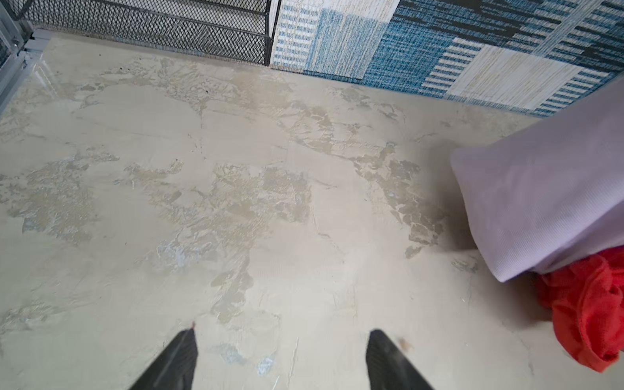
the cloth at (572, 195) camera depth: 307 mm.
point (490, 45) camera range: 573 mm.
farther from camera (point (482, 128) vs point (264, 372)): Point (482, 128).
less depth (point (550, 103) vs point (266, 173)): Point (266, 173).
